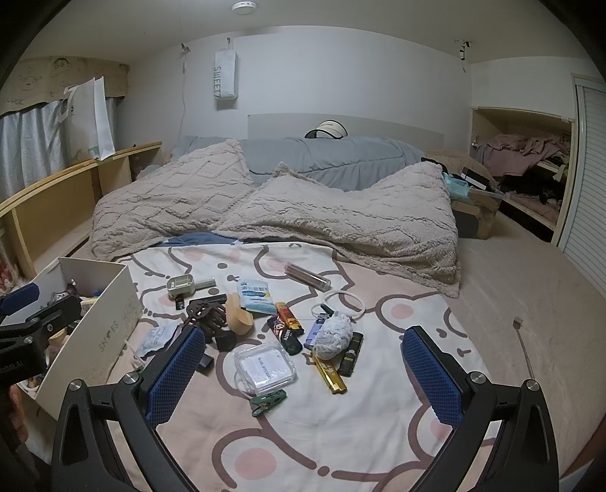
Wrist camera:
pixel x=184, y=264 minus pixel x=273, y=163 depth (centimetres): -37.1
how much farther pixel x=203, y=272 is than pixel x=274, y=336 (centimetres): 14.1
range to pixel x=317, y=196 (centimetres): 71.3
